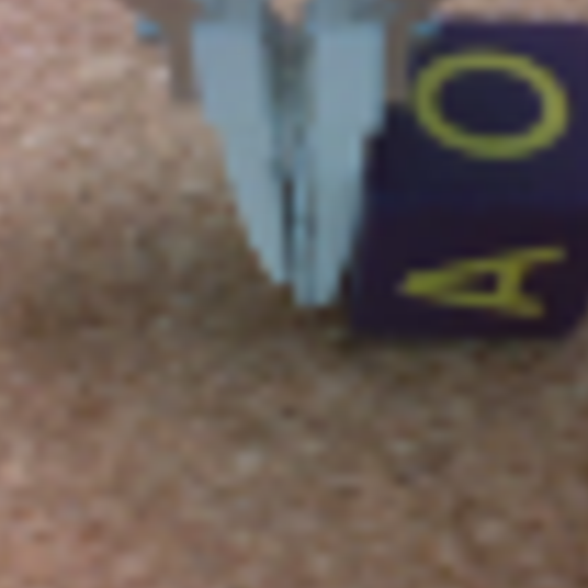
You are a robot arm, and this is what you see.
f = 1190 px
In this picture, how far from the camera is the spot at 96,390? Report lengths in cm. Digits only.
18.3

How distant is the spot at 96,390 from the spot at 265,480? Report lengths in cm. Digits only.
3.1

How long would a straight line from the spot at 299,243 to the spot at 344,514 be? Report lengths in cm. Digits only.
4.1

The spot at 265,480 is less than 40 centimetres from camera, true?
Yes.

